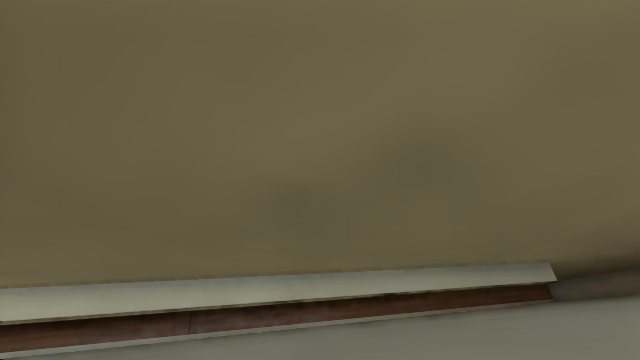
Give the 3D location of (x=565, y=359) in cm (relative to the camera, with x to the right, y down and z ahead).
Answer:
(6.6, 4.8, 7.4)

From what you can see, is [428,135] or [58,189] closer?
[428,135]

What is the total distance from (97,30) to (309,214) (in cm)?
22.9

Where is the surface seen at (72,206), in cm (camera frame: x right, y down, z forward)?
(-21.0, 2.2, 23.3)

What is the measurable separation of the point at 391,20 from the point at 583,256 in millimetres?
1067

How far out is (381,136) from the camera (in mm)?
182

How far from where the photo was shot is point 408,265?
674 millimetres

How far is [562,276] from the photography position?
1459 millimetres

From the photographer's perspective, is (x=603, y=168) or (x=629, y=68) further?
(x=603, y=168)

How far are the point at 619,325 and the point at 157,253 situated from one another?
0.451 metres

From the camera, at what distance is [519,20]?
0.116 metres

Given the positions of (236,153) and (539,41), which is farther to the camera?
(236,153)

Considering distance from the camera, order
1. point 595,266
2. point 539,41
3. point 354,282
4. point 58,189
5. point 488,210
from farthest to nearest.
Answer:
1. point 595,266
2. point 354,282
3. point 488,210
4. point 58,189
5. point 539,41

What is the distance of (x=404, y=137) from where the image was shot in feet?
0.609

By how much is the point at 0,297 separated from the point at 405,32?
30.18 inches

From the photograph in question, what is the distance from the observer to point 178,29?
10.7cm

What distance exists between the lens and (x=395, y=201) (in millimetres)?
288

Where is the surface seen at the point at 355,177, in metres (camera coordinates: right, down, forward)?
(0.030, -0.002, 0.232)

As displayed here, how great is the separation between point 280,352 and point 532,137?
0.229 meters

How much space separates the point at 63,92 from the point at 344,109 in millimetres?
136

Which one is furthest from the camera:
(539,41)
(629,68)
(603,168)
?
(603,168)

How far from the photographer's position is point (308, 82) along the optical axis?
5.36 inches

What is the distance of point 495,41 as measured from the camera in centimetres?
12.5
